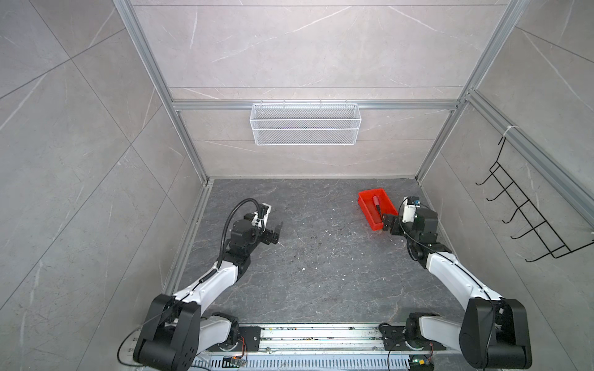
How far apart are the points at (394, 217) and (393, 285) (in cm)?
28.0
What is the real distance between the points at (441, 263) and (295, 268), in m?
0.527
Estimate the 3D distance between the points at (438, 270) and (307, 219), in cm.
58.7
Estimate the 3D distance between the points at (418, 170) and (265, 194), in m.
0.848
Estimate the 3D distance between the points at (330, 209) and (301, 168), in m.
0.288
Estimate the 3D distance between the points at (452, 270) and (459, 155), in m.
0.669
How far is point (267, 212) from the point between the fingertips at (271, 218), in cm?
11.3
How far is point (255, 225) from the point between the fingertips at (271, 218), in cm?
13.4
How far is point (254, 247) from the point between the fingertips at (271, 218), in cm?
16.6
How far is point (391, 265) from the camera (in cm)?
92.4
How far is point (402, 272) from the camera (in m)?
0.898
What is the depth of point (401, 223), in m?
0.787
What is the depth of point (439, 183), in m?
1.130
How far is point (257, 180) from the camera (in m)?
1.227
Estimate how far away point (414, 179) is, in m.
1.268
